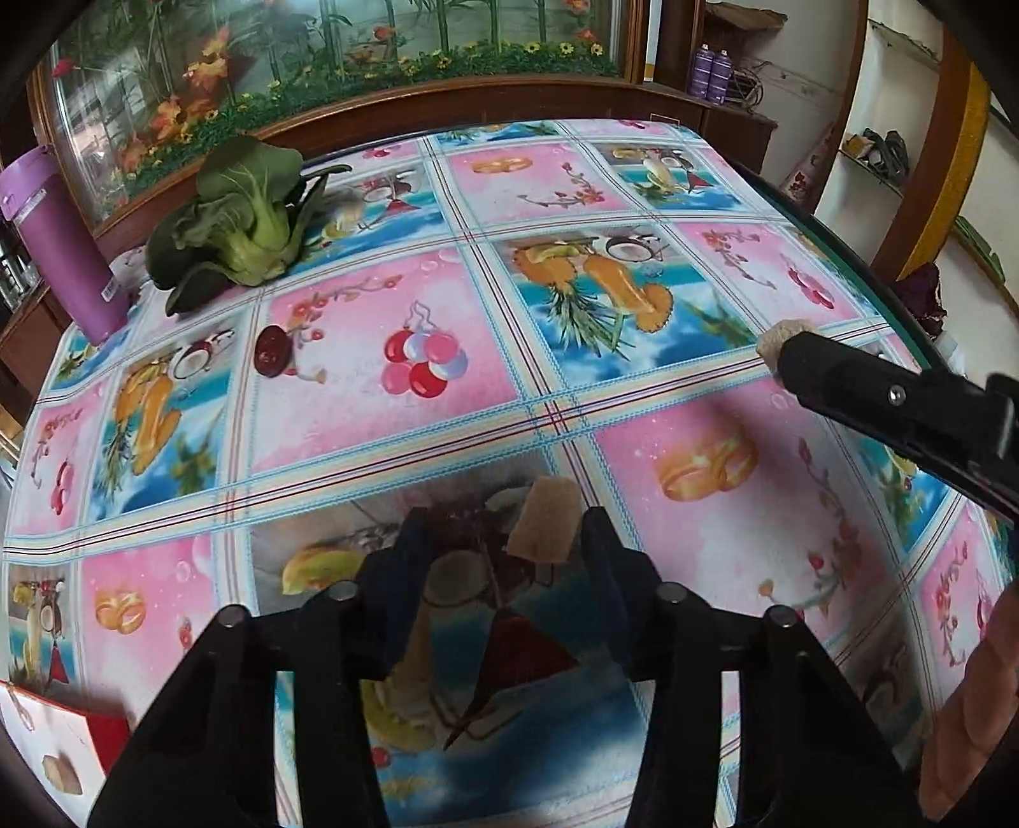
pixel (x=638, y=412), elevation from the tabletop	0.0 centimetres
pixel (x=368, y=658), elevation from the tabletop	5.2 centimetres
